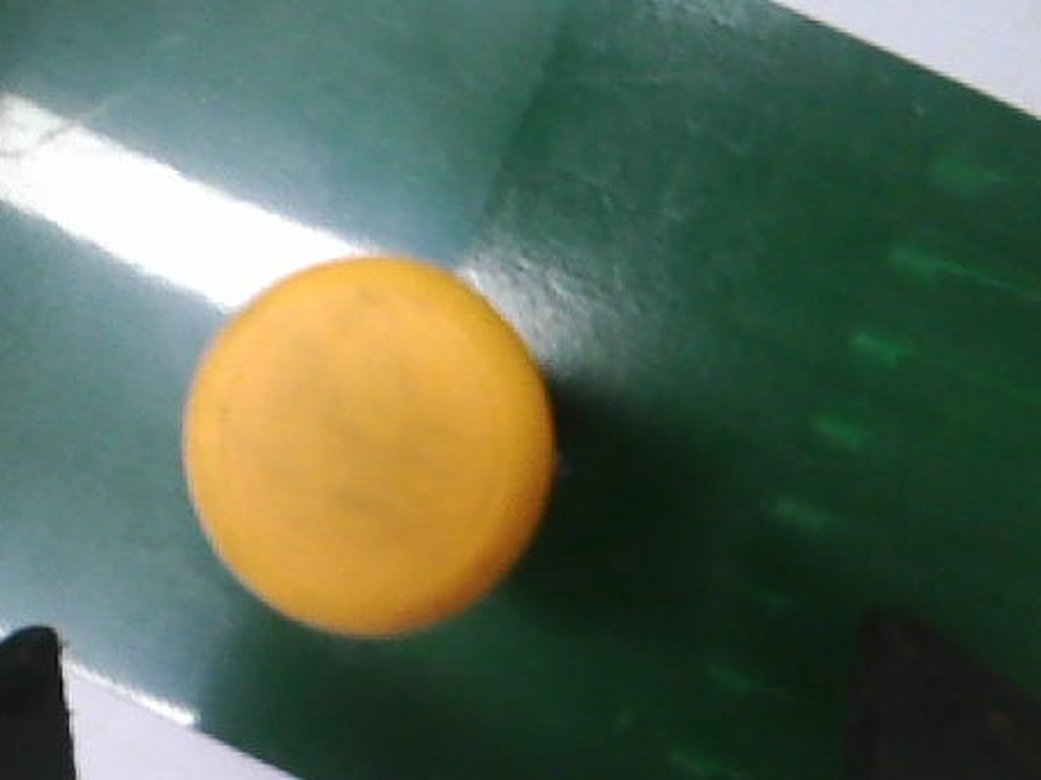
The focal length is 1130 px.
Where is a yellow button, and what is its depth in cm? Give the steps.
Pixel: (368, 448)
Edge pixels: (239, 317), (500, 578)
Size in the image = √((500 - 239)² + (578 - 317)²) = 369 px
Actual size ≈ 4.0 cm
Depth = focal length · actual size / size in the image = 1130 · 4.0 / 369 = 12.2 cm
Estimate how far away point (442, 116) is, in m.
0.188
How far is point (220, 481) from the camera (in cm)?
12.1
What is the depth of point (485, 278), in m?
0.188
